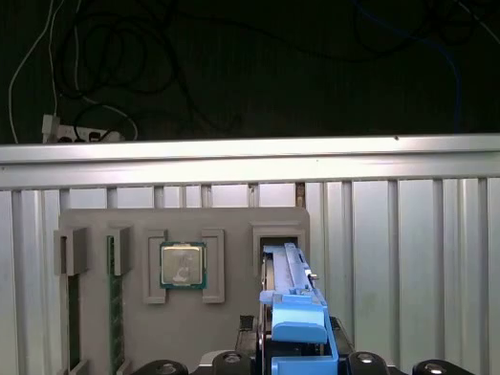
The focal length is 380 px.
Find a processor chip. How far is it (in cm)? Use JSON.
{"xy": [182, 260], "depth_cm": 30.1}
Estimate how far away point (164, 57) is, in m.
1.145
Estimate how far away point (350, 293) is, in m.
0.327
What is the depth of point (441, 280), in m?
0.329
